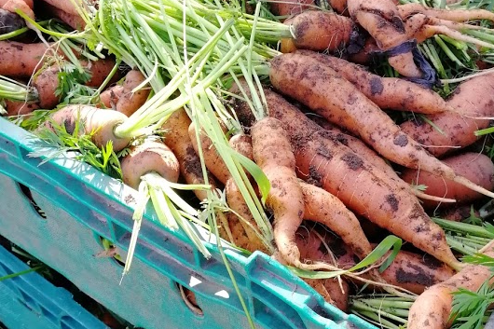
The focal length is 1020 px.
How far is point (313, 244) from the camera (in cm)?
78.8
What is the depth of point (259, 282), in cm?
65.6
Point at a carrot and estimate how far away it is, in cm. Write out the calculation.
Position in the image: (353, 113)
Endpoints: (273, 59), (493, 195)
Size in the image = √((493 - 273)² + (195 - 59)²) = 259 px
Actual size ≈ 21.0 cm
Depth = focal length · actual size / size in the image = 1020 · 21.0 / 259 = 82.7 cm
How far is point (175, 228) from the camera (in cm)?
69.2
